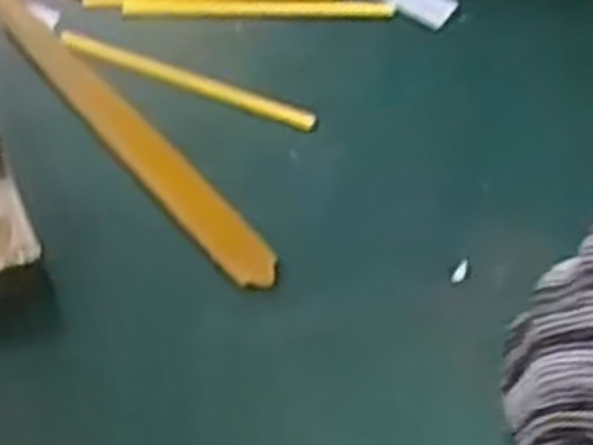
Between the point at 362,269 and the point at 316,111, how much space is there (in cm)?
7.0

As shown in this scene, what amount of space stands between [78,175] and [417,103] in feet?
0.422

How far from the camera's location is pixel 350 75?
452 mm

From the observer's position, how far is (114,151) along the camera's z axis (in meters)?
0.432

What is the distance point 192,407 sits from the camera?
384 millimetres

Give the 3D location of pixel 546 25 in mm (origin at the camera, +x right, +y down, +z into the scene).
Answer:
(100, -79, 470)

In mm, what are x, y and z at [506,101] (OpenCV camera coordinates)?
(79, -45, 442)

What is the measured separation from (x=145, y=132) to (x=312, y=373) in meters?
0.115

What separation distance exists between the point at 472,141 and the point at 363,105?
0.143 feet

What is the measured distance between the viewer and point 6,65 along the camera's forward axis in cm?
45.5

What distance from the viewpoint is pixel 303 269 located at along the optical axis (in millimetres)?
406

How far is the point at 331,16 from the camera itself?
47.0 centimetres

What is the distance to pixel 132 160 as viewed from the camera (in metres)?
0.429

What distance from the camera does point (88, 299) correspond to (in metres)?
0.403

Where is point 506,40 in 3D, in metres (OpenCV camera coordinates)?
(0.083, -0.072, 0.464)

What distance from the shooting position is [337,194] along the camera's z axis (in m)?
0.421

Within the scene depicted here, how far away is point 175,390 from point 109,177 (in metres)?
0.086

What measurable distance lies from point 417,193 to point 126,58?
0.419 feet
